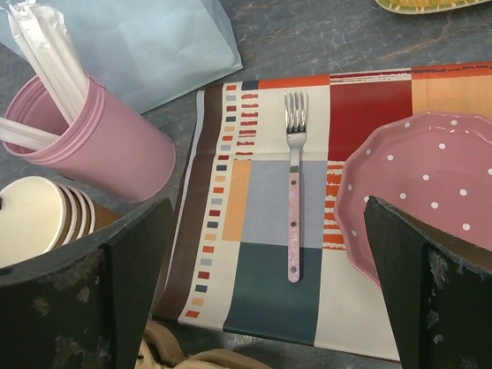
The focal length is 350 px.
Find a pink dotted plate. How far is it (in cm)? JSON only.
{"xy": [461, 173], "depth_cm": 33.4}
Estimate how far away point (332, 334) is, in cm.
31.8
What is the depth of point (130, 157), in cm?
38.6
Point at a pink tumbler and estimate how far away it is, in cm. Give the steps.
Position in the image: (109, 149)
Opposite edges: (74, 179), (109, 92)
Apparent size = √((109 - 74)² + (179 - 92)²) = 94 px
Actual size ≈ 10.0 cm
Depth = focal length × actual size / apparent size = 350 × 10.0 / 94 = 37.2 cm
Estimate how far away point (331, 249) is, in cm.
35.1
